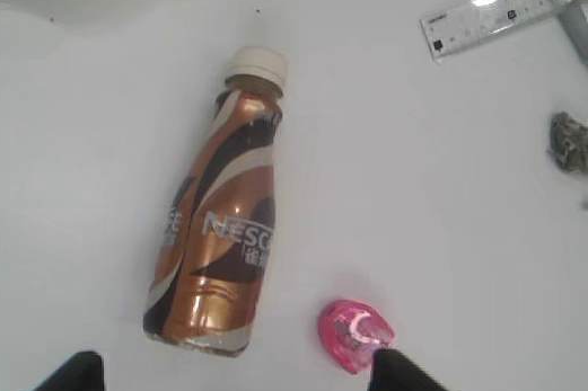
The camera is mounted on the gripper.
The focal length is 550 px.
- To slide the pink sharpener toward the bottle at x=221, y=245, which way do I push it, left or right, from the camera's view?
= left
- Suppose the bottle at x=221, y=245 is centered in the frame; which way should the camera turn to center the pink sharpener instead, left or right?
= right
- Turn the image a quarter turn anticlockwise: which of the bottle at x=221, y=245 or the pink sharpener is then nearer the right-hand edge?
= the pink sharpener
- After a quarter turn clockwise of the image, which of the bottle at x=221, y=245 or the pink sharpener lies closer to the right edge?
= the bottle
